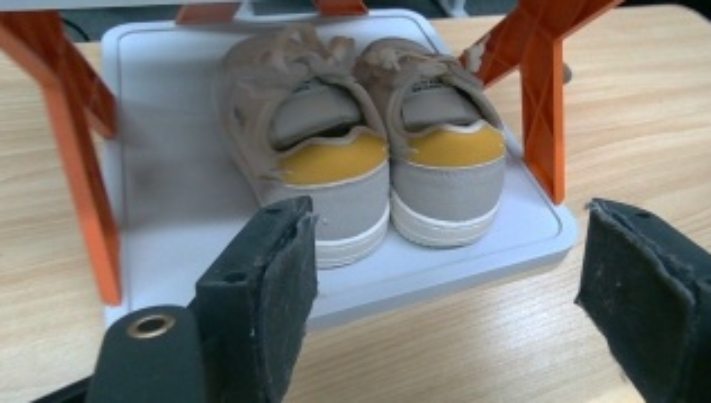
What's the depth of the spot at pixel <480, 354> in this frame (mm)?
It's roughly 225 mm from the lens.

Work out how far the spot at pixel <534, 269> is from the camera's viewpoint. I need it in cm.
Estimated at 25.8 cm.

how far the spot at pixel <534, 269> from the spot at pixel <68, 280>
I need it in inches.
Close to 9.1 in.

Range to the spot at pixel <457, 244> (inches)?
Around 9.8 in.

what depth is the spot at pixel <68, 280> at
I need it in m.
The depth is 0.236 m.

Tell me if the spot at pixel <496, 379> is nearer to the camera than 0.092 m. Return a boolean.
False

